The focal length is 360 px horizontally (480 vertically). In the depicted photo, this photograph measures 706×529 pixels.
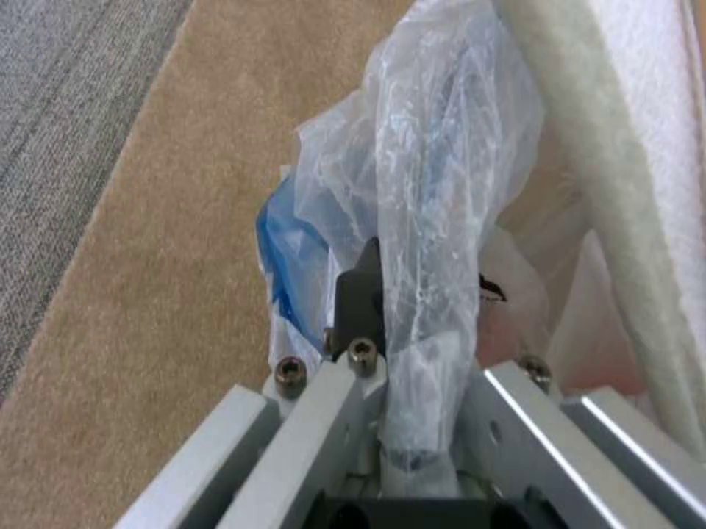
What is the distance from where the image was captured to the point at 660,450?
2.75 inches

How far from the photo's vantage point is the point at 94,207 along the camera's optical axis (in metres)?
0.415

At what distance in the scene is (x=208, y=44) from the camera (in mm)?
539

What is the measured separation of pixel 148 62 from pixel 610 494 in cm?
60.6

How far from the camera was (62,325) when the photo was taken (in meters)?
0.365

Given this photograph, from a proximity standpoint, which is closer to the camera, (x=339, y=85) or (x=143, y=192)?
(x=143, y=192)

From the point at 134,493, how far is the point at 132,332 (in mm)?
120

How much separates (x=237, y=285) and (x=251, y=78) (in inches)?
10.03

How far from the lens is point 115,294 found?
1.270 feet

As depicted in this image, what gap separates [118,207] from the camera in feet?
1.378

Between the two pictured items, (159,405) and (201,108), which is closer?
(159,405)

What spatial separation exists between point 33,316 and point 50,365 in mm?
47

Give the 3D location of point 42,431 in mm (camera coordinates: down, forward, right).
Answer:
(115, 330, -289)

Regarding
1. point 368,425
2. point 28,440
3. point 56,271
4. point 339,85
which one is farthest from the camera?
point 339,85

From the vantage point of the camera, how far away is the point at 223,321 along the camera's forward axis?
40.6 cm

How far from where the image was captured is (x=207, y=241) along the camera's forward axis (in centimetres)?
43.2

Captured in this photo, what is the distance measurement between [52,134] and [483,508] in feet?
1.836

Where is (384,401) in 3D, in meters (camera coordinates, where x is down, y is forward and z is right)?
(0.027, 0.098, 0.009)

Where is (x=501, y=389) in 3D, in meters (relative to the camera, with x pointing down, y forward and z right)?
(0.022, 0.086, 0.036)

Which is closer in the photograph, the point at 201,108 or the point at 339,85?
the point at 201,108

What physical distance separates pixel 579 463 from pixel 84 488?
1.328 feet

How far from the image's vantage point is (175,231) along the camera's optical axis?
1.401ft

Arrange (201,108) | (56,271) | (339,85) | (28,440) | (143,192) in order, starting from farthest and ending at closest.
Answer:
1. (339,85)
2. (201,108)
3. (143,192)
4. (56,271)
5. (28,440)
